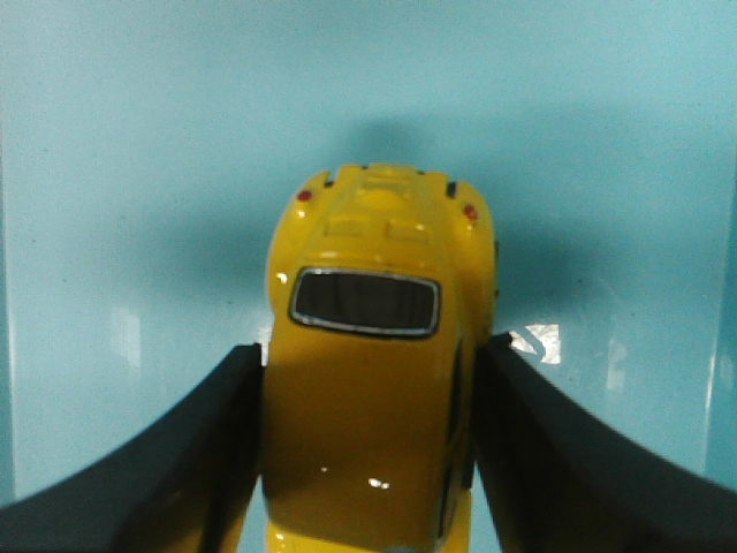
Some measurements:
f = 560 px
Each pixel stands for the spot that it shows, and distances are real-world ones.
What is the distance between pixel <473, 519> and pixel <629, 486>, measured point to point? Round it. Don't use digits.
thirteen centimetres
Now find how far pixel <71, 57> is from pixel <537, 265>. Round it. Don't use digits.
sixteen centimetres
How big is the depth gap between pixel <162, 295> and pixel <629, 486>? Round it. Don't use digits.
twelve centimetres
